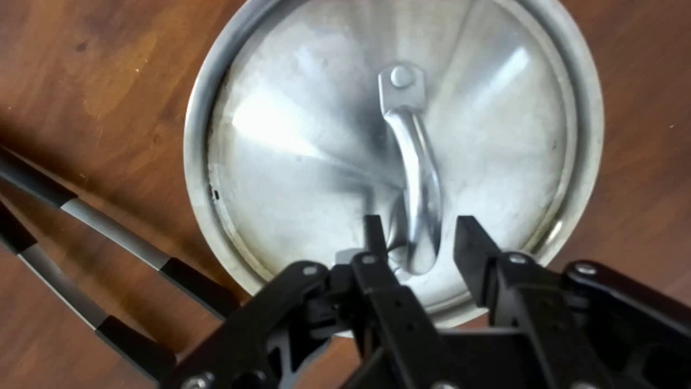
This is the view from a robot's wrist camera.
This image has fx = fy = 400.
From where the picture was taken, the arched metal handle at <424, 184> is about 6 in away.
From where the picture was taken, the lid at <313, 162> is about 7 in away.
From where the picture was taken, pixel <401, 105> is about 6 in away.
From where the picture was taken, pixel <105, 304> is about 13 in away.
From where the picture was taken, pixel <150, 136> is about 10 in away.
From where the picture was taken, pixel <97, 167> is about 11 in away.
